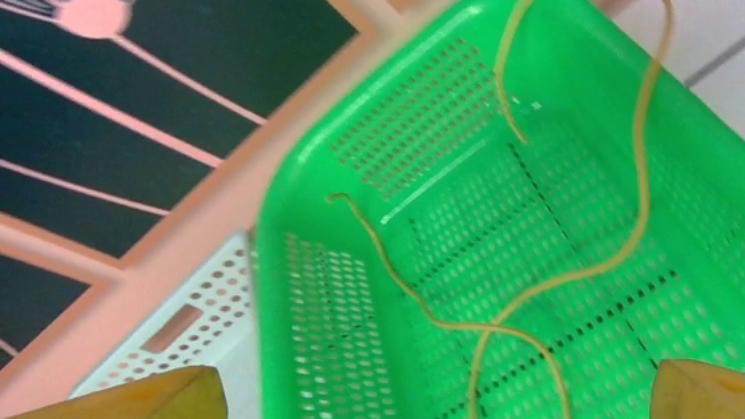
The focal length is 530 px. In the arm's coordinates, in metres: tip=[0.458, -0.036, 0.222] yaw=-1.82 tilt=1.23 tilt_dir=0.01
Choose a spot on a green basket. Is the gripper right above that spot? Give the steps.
Green basket: at (269, 273)
Going straight down, the gripper lands: below the picture
Error right in the picture ≈ -0.212 m
Error up in the picture ≈ 0.149 m
Picture right, in the arm's axes = (cos(yaw), sin(yaw)) = (cos(-1.82), sin(-1.82)) = (-0.247, -0.969)
Picture up, in the arm's axes = (-sin(yaw), cos(yaw)) = (0.969, -0.247)
Move = error right × picture right + error up × picture up = -0.212 × (-0.247, -0.969) + 0.149 × (0.969, -0.247) = (0.197, 0.169) m
New position = tip + move = (0.458, -0.036) + (0.197, 0.169) = (0.655, 0.133) m
Distance to move = √(0.197² + 0.169²) = 0.260 m
Lined up (within 0.02 m)? 0.260 ≥ 0.02, so no
